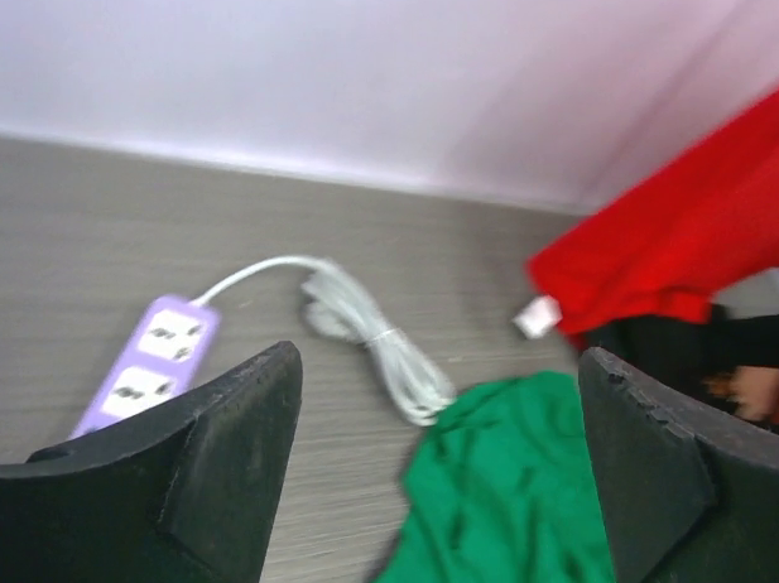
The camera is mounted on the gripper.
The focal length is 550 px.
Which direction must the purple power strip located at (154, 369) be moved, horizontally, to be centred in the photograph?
Right.

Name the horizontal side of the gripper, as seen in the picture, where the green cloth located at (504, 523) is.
Right.

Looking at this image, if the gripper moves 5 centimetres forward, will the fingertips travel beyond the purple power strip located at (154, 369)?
No.

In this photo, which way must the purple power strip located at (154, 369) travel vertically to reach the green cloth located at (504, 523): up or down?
Down.

